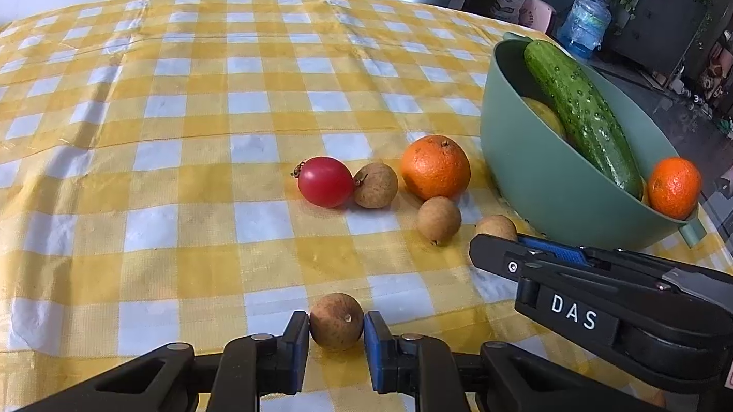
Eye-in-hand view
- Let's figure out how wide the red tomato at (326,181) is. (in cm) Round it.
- approx. 3 centimeters
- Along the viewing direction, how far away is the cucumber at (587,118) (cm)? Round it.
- approx. 21 centimeters
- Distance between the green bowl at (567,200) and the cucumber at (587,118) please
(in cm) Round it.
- approx. 7 centimeters
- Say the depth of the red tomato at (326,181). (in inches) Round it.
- approx. 8 inches
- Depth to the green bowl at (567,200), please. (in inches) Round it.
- approx. 8 inches
